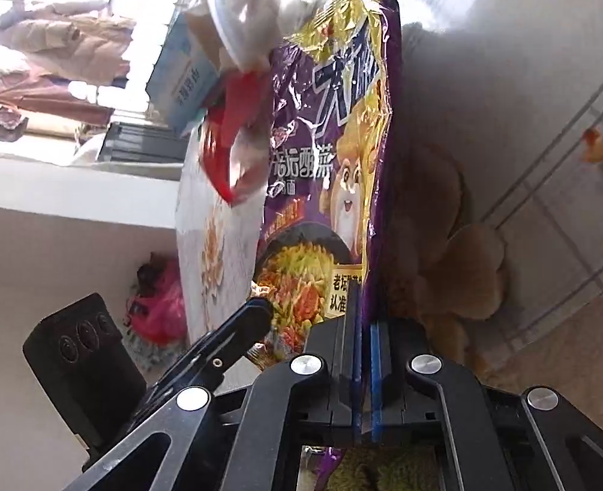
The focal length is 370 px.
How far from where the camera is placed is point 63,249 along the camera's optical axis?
53.43 inches

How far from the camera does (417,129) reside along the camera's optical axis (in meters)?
0.113

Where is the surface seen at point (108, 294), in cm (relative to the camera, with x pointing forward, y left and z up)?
(159.9, 93.3, -25.2)

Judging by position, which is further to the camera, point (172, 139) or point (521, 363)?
point (172, 139)

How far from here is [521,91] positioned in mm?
76

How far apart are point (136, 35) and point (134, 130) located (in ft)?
2.484

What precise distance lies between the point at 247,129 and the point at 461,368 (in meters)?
0.265

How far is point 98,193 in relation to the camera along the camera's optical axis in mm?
1421

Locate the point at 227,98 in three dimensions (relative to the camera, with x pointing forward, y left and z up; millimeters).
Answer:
(273, 62, 113)

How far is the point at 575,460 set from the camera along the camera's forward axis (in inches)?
1.87

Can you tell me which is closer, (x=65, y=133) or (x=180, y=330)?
(x=180, y=330)

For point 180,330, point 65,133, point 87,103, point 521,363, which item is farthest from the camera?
point 65,133

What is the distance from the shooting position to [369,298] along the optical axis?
0.327 feet

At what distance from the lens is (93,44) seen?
1546 mm

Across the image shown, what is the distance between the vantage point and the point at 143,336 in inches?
58.50

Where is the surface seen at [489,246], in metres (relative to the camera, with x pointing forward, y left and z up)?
(0.088, -0.049, -0.001)

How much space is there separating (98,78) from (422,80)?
213.3cm

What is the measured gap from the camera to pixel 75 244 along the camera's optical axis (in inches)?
53.83

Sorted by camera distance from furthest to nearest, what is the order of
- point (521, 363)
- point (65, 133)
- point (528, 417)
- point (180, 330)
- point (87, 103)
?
1. point (65, 133)
2. point (87, 103)
3. point (180, 330)
4. point (521, 363)
5. point (528, 417)

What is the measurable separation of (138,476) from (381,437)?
1.96 inches

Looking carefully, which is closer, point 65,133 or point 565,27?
point 565,27

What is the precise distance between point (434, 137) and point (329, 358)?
73 millimetres

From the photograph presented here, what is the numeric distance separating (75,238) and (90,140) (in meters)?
1.305
